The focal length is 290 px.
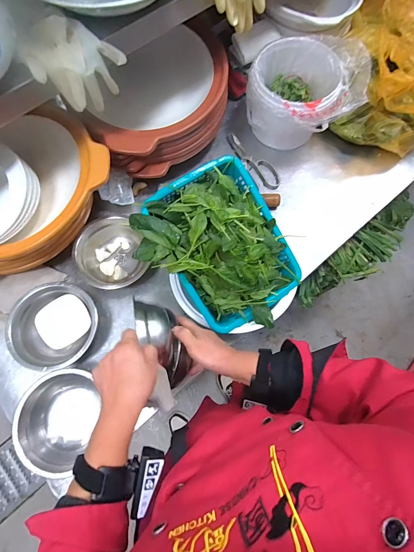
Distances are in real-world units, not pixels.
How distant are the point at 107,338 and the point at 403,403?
0.543 meters

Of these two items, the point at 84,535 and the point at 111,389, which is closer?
the point at 84,535

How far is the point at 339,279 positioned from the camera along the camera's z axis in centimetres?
91.6

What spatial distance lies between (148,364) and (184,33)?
734mm

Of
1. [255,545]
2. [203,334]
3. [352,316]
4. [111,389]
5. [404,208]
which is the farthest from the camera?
[352,316]

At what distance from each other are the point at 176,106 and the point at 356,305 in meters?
1.334

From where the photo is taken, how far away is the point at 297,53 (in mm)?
710

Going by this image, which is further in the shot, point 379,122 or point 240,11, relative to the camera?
point 379,122

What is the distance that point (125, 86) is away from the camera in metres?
0.647

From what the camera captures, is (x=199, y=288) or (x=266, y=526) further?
(x=199, y=288)

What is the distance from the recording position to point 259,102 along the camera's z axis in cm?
67.1

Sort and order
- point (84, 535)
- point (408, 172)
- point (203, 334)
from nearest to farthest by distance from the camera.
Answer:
point (84, 535) → point (203, 334) → point (408, 172)

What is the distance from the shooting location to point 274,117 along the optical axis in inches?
26.14

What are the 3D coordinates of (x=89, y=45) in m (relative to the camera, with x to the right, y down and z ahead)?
(-0.187, -0.369, 0.458)

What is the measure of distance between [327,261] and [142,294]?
0.586 m

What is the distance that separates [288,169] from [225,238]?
417 millimetres

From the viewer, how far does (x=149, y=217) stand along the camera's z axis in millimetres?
506

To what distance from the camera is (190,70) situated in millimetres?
695

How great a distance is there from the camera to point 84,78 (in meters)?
0.470

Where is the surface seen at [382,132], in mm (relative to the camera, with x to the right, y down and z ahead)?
(433, -355, 709)

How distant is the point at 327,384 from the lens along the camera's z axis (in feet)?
1.261

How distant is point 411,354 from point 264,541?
63.02 inches

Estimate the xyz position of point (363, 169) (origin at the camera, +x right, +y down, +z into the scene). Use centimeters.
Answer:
(45.6, -30.9, 83.8)
